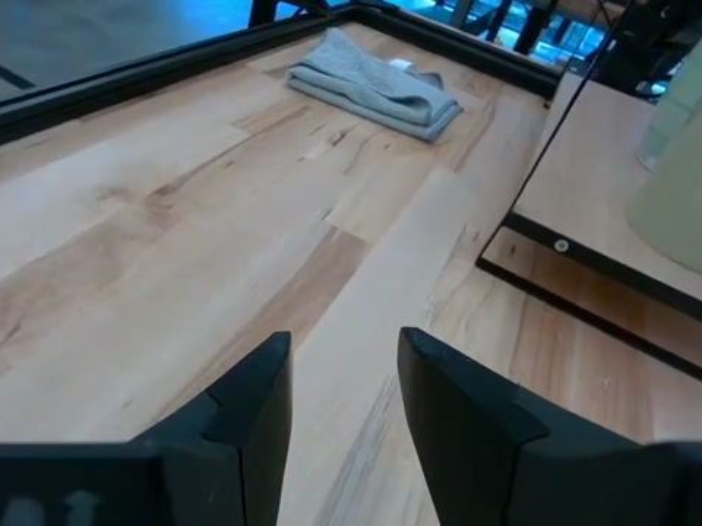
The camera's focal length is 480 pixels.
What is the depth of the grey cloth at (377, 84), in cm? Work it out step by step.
Real size ≈ 16.2 cm
Endpoints: (307, 55), (454, 116)
Size in the image = √((454 - 307)² + (116 - 55)²) = 159 px
Depth = focal length · real size / size in the image = 480 · 16.2 / 159 = 48.9 cm
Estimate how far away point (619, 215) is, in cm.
31.3
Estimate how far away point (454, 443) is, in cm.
7.7
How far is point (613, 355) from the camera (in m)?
0.279
